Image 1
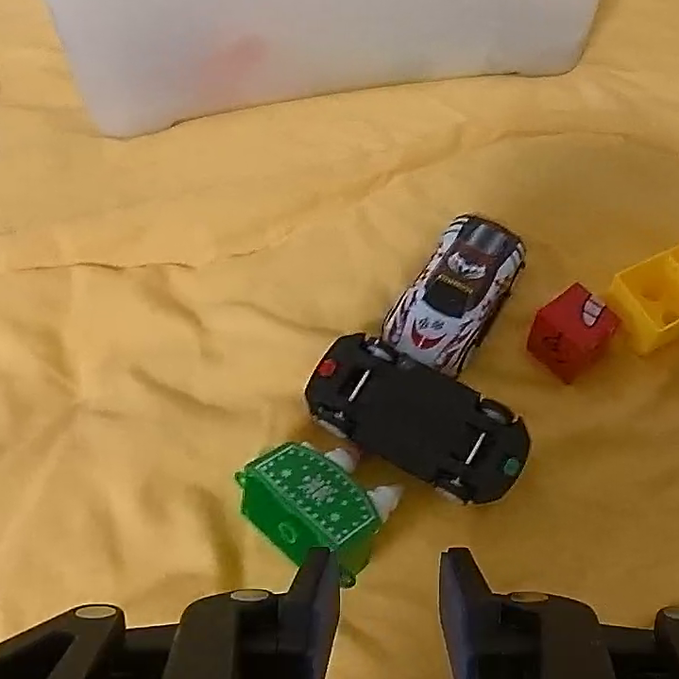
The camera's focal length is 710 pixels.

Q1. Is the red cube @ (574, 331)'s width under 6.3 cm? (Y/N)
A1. Y

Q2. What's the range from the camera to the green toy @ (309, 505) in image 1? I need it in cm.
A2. 17.7 cm

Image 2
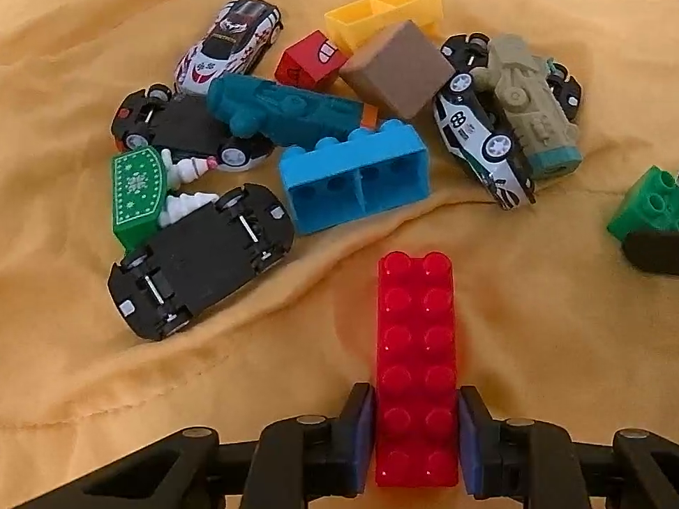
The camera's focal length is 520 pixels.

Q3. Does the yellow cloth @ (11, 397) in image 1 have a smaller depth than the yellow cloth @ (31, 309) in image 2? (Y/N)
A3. N

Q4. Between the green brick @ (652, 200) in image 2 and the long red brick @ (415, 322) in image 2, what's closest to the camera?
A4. The long red brick

